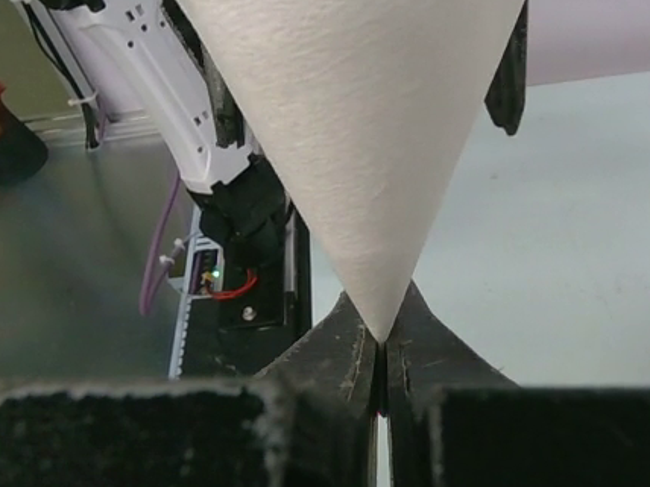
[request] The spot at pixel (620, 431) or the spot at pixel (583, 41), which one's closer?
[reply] The spot at pixel (620, 431).
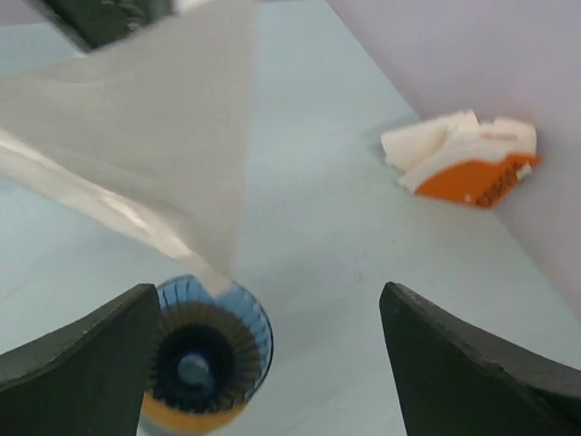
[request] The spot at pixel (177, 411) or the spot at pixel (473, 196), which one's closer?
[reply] The spot at pixel (177, 411).
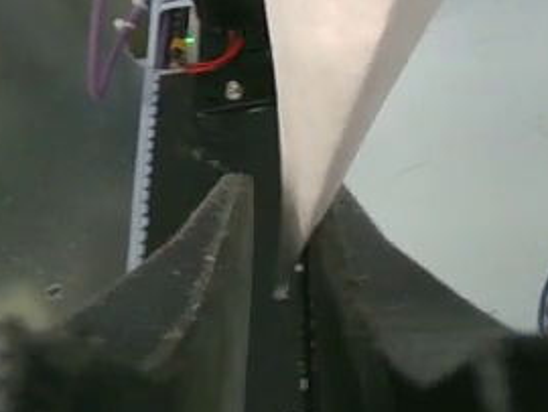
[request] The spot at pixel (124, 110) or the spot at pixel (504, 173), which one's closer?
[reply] The spot at pixel (504, 173).
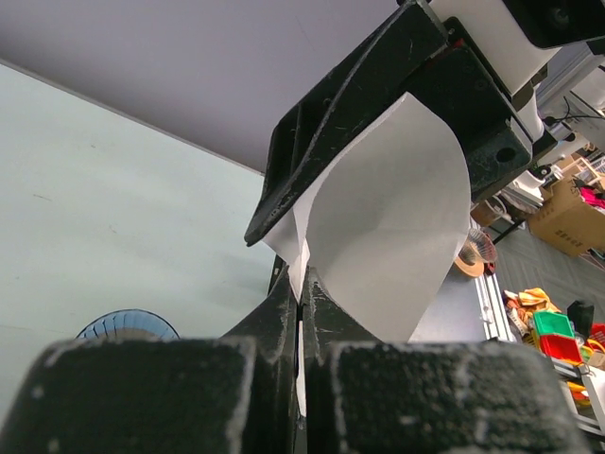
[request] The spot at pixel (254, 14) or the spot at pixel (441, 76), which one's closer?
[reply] The spot at pixel (441, 76).
